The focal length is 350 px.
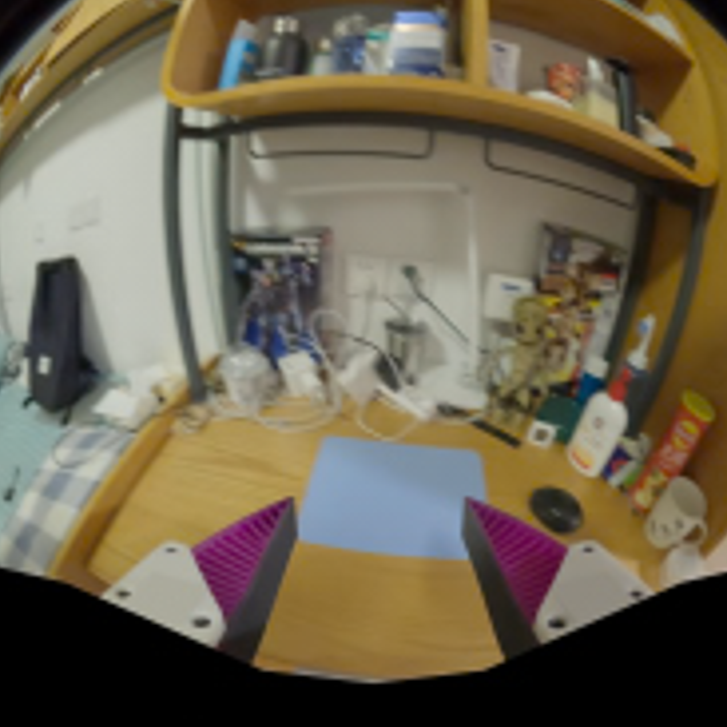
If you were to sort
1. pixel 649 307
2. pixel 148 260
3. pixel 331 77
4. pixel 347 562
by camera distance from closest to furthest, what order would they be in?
pixel 331 77, pixel 347 562, pixel 649 307, pixel 148 260

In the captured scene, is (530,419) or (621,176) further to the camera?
(530,419)

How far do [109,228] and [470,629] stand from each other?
1.155 meters

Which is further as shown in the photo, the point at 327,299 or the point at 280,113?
the point at 327,299

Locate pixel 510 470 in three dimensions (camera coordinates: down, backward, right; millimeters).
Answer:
(178, -523, 244)

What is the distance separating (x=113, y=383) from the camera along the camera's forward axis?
904 mm

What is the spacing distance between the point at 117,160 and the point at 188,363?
2.065 ft

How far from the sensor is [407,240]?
65.6cm

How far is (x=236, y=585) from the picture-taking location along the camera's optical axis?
0.082 meters

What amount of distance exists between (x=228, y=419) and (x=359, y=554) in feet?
1.193

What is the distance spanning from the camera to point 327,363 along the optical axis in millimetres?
726

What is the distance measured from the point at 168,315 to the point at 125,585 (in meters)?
0.909

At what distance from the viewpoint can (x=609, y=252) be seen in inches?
20.45

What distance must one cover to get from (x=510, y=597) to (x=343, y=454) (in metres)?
0.492

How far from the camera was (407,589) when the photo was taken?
0.350 metres

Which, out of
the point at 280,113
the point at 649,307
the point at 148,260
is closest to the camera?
the point at 280,113

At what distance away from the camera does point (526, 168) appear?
53.7 centimetres

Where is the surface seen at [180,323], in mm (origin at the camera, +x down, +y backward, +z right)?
(-71, -555, -325)

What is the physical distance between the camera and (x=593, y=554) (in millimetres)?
82

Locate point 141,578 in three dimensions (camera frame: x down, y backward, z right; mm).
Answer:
(64, -71, -68)

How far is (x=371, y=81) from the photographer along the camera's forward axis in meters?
0.289

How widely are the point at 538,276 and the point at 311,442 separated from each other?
20.54 inches

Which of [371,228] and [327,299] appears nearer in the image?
[371,228]
